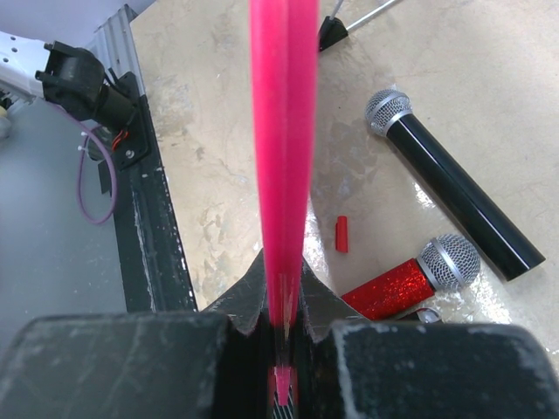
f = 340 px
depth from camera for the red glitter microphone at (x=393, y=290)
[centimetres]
31.7 cm

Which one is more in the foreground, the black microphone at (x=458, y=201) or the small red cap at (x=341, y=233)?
The black microphone

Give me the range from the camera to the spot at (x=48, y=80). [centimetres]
45.3 cm

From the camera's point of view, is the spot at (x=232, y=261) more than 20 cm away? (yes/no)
Yes

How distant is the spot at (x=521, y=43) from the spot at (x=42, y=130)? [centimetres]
84.7 cm

